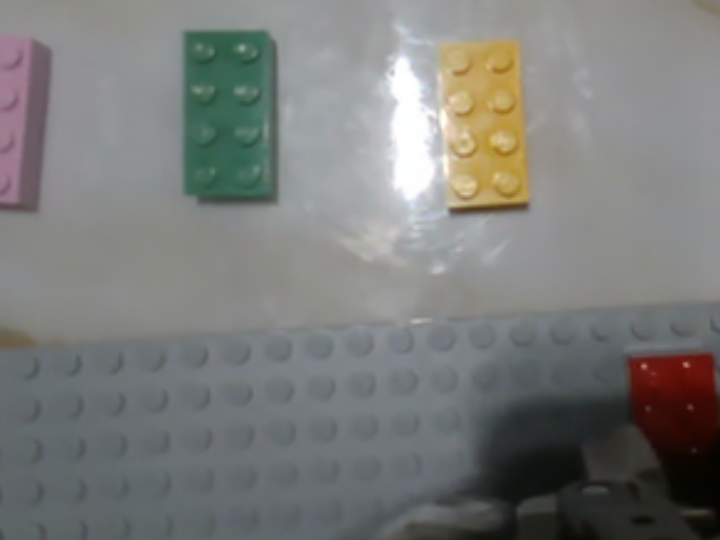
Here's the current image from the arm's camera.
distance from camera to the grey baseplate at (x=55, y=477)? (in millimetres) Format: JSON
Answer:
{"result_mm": 223}
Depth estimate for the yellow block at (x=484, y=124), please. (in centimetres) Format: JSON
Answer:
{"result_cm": 21.4}
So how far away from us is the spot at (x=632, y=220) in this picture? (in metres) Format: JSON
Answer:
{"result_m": 0.218}
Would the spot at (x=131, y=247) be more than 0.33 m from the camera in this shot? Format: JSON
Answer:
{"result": false}
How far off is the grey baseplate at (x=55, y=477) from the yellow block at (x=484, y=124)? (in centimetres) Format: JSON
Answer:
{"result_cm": 10.6}
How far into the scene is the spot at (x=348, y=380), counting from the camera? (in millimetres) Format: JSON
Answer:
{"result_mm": 219}
